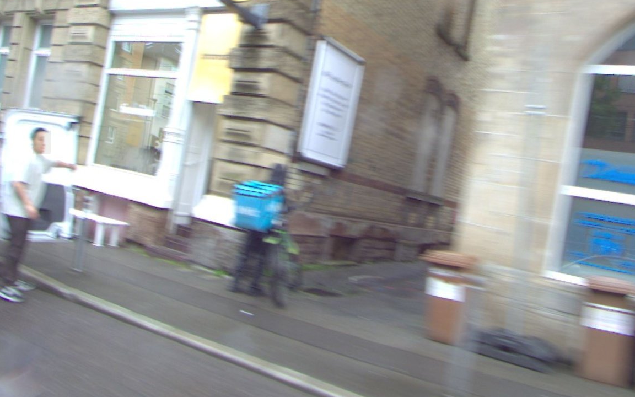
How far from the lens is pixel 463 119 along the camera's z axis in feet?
46.1

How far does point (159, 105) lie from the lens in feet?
38.0

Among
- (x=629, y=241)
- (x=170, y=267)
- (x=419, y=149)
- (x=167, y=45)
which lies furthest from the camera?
(x=419, y=149)

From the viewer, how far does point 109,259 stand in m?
7.85

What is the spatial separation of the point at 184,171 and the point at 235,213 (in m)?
3.06

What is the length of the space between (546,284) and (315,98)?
4.45 m

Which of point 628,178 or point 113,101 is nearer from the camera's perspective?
point 628,178

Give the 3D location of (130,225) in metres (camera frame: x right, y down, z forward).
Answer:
(-3.11, 0.43, 9.11)

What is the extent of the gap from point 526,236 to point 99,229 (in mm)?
6685

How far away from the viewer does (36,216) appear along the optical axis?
5.69 metres

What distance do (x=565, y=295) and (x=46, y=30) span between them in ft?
38.4

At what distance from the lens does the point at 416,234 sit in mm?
12597

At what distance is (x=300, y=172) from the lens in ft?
28.0

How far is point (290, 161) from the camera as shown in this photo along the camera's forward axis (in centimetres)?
836

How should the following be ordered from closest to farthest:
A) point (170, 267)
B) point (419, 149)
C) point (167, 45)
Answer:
point (170, 267) < point (167, 45) < point (419, 149)

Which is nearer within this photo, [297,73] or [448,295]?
[448,295]

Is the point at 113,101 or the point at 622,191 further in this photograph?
the point at 113,101

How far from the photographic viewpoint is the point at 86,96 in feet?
33.2

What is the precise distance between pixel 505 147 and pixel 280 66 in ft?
11.0

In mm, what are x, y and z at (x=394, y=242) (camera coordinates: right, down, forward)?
(1662, 914, 11714)

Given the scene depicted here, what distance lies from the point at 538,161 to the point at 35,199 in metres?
5.38

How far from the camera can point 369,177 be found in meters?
10.4

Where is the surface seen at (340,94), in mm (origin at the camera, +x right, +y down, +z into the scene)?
(392, -1659, 9025)
